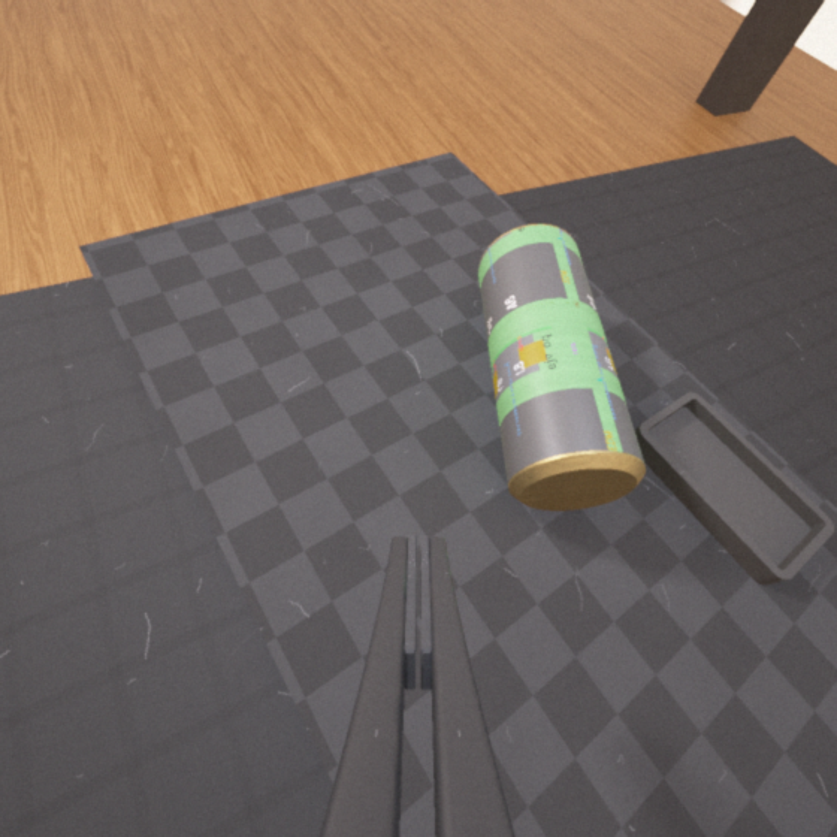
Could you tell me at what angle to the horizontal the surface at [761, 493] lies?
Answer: 1 degree
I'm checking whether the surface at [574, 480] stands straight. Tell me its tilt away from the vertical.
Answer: 0 degrees
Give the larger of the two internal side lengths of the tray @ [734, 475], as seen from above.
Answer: 3.1 in
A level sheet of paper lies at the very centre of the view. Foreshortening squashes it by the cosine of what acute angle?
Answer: 32 degrees
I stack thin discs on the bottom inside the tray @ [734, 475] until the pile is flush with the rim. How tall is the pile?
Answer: 0.3 in
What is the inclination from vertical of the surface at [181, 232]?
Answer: 90 degrees
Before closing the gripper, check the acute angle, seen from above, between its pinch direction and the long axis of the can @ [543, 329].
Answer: 88 degrees
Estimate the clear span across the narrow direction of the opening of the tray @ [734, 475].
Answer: 1.6 in
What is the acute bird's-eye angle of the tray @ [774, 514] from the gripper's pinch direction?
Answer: 56 degrees
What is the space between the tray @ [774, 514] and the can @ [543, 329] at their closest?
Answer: 0.9 in
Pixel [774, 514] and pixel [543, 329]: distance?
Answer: 5.7 in
